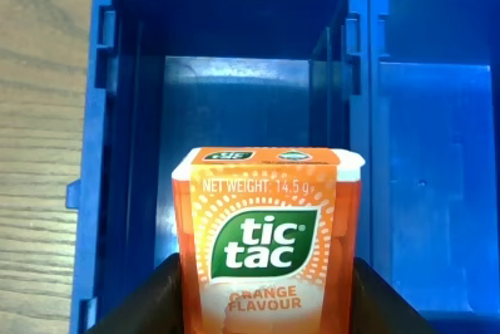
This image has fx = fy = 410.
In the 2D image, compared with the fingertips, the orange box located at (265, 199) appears higher.
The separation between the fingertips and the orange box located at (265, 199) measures 3.0 cm.
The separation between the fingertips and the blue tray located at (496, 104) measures 18.5 cm.
